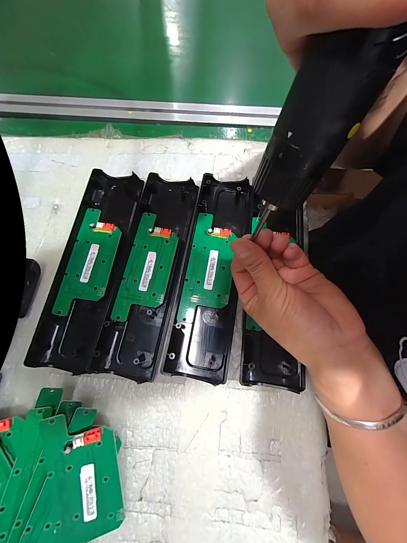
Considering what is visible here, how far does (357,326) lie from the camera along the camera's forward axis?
0.497 ft

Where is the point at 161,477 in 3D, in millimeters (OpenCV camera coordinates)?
(-41, 201, 209)

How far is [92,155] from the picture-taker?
31.7 centimetres

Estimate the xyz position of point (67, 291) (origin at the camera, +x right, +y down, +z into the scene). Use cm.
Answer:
(-16.1, 2.3, 25.2)

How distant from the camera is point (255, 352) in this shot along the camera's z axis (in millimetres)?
238

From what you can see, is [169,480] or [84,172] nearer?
[169,480]

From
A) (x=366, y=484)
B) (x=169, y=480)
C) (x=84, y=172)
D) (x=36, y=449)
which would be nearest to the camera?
(x=366, y=484)

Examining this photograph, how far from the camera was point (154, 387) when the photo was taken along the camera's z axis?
231 millimetres

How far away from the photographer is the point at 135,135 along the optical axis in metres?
0.338

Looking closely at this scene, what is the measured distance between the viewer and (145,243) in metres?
0.267

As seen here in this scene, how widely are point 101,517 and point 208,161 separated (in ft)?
1.355

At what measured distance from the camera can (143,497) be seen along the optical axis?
0.671 feet

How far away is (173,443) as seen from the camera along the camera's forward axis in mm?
216

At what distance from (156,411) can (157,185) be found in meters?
0.276

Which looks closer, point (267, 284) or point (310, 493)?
point (267, 284)

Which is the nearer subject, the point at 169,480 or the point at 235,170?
the point at 169,480

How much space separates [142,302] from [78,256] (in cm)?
10.1

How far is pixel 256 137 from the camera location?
333 millimetres

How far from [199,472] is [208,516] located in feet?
0.120

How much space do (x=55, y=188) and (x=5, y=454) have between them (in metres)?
0.305

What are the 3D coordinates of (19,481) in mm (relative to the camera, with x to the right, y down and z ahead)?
(-157, 179, 182)

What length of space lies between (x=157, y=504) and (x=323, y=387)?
195 mm

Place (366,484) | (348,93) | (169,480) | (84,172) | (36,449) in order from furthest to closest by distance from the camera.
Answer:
(84,172), (169,480), (36,449), (366,484), (348,93)
